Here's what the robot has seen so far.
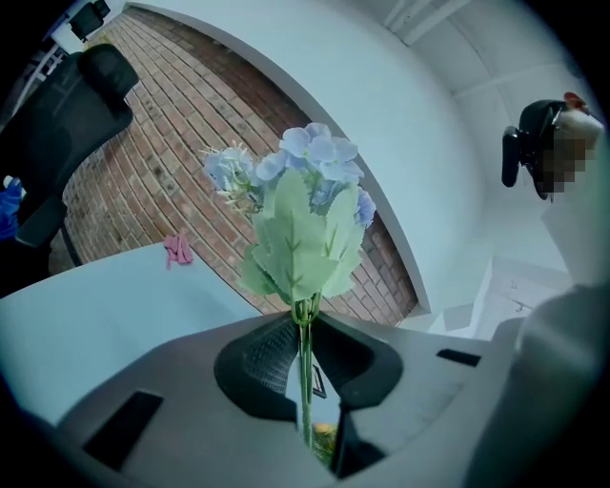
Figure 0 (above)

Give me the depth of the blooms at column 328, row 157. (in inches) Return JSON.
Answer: {"value_in": 3.8}
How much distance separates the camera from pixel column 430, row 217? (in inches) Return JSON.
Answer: {"value_in": 22.4}
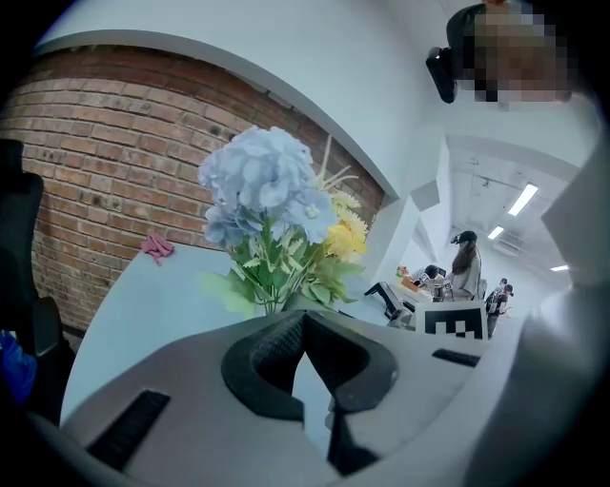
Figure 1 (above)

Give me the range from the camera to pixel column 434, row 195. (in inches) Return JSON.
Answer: {"value_in": 34.6}
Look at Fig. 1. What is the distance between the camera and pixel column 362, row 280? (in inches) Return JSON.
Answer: {"value_in": 37.3}
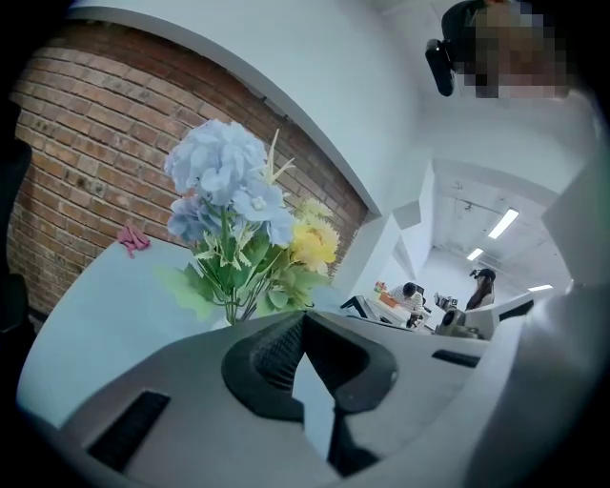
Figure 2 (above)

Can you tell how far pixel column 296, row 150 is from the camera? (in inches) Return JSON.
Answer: {"value_in": 23.8}
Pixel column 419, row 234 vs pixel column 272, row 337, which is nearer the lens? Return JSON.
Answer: {"value": "pixel column 272, row 337"}
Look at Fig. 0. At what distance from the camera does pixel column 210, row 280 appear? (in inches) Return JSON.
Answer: {"value_in": 17.0}
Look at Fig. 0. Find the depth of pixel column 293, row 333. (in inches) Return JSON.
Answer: {"value_in": 3.6}
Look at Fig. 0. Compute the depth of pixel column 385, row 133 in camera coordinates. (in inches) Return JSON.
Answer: {"value_in": 17.5}
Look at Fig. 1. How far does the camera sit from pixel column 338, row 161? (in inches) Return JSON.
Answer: {"value_in": 27.6}
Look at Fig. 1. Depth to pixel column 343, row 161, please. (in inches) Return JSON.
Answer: {"value_in": 28.3}
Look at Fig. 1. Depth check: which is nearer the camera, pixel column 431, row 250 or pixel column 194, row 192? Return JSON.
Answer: {"value": "pixel column 194, row 192"}
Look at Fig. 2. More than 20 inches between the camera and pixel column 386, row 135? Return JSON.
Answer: {"value": true}
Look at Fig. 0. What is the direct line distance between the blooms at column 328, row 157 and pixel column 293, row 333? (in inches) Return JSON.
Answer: {"value_in": 5.2}
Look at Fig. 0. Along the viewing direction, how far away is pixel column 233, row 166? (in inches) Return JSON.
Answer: {"value_in": 4.0}
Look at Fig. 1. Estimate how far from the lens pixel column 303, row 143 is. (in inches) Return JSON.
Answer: {"value_in": 22.6}
